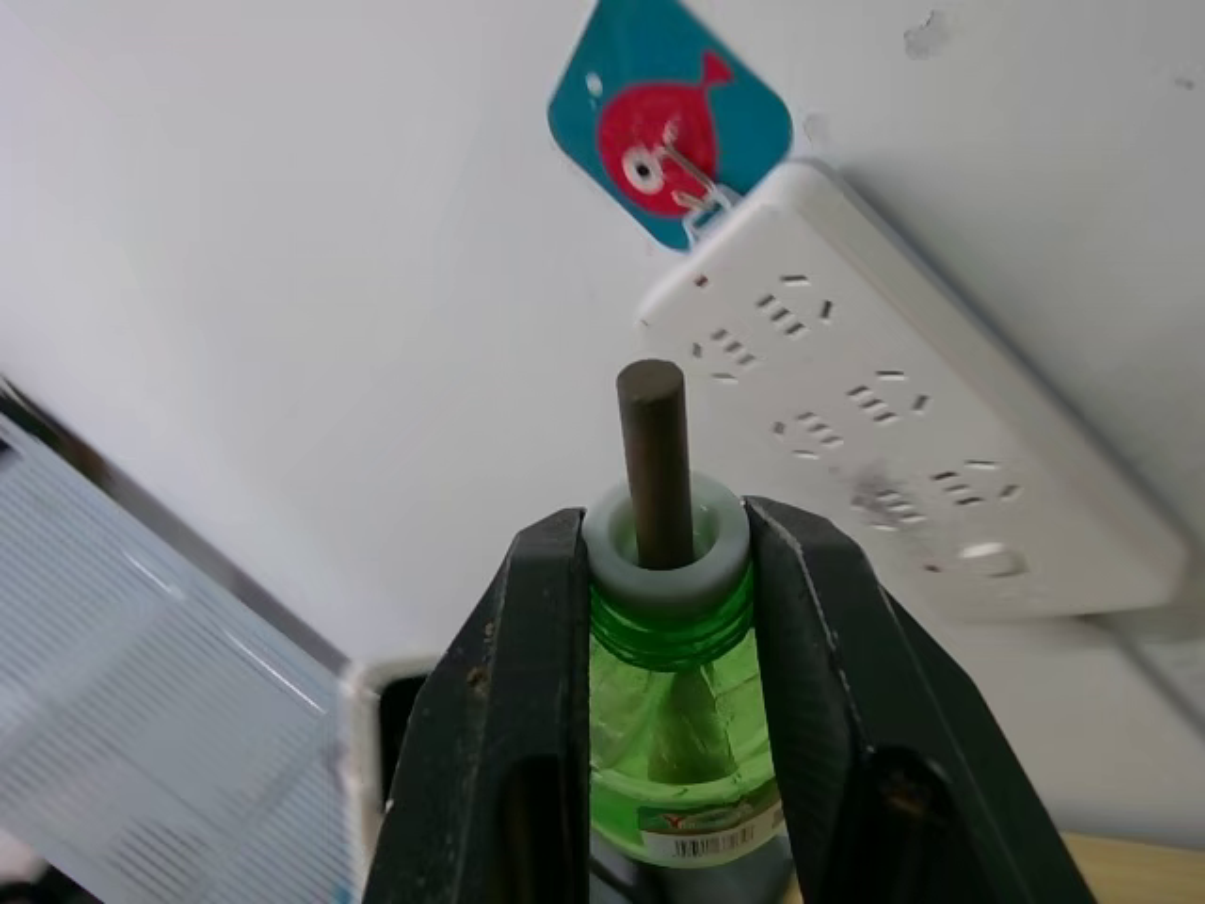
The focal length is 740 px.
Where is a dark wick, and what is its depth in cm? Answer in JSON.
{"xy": [654, 454], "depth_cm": 8.3}
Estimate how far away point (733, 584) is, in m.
0.09
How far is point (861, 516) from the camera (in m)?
0.25
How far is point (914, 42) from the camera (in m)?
0.17
